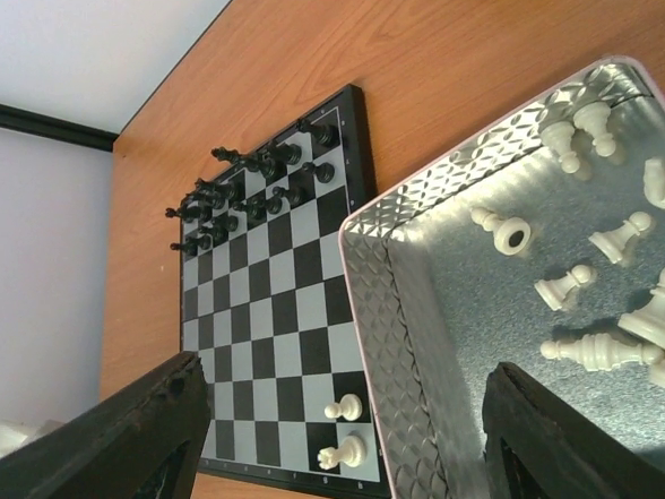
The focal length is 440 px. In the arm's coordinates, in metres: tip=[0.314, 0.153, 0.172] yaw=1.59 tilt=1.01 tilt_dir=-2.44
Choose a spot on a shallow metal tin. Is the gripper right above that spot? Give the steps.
Shallow metal tin: at (446, 307)
Spot straight below the gripper: (583, 351)
Error right in the picture ~ -0.078 m
Error up in the picture ~ 0.022 m
Picture right, in the arm's axes = (cos(yaw), sin(yaw)) = (cos(1.59), sin(1.59)) = (-0.019, 1.000)
Picture up, in the arm's axes = (-sin(yaw), cos(yaw)) = (-1.000, -0.019)
Move = error right * picture right + error up * picture up = -0.078 * (-0.019, 1.000) + 0.022 * (-1.000, -0.019) = (-0.021, -0.078) m
New position = tip + move = (0.314, 0.153) + (-0.021, -0.078) = (0.293, 0.075) m
Distance to move = sqrt((-0.021)**2 + (-0.078)**2) = 0.081 m
Lined up (within 0.02 m)? 0.081 >= 0.02, so no
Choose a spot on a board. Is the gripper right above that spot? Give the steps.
Board: at (267, 320)
Spot straight below the gripper: (583, 351)
Error right in the picture ~ -0.237 m
Error up in the picture ~ 0.019 m
Picture right, in the arm's axes = (cos(yaw), sin(yaw)) = (cos(1.59), sin(1.59)) = (-0.019, 1.000)
Picture up, in the arm's axes = (-sin(yaw), cos(yaw)) = (-1.000, -0.019)
Move = error right * picture right + error up * picture up = -0.237 * (-0.019, 1.000) + 0.019 * (-1.000, -0.019) = (-0.014, -0.237) m
New position = tip + move = (0.314, 0.153) + (-0.014, -0.237) = (0.300, -0.084) m
Distance to move = sqrt((-0.014)**2 + (-0.237)**2) = 0.237 m
Lined up (within 0.02 m)? 0.237 >= 0.02, so no
